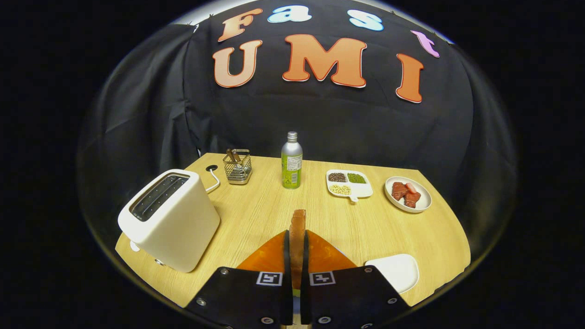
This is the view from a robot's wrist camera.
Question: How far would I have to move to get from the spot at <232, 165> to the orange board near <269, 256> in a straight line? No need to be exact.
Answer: 48 cm

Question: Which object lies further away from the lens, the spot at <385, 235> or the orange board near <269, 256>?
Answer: the spot at <385, 235>

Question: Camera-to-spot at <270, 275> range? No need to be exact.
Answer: 6 cm

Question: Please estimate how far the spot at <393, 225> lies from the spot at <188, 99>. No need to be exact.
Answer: 127 cm

